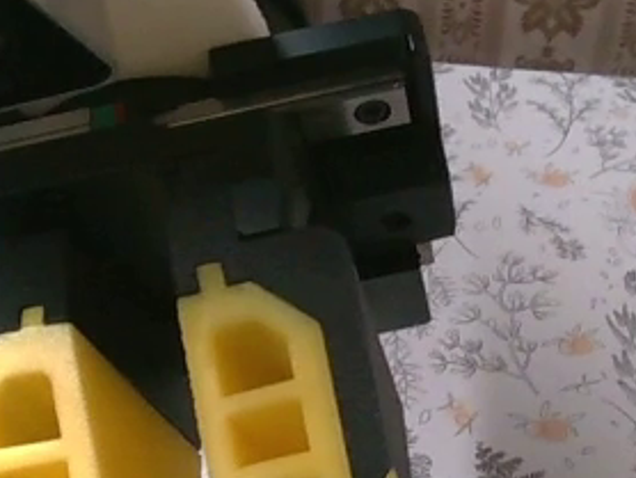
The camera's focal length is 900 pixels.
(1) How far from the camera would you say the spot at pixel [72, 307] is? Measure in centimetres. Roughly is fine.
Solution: 13 centimetres.
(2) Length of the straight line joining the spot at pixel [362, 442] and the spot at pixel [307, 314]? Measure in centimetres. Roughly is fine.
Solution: 2 centimetres.
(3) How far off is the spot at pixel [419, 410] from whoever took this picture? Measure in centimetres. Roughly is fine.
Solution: 41 centimetres.
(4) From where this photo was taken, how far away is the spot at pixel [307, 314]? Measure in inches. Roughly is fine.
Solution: 5 inches.
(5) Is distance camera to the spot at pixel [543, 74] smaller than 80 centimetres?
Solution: Yes.
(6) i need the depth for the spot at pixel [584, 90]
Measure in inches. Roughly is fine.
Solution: 25 inches.
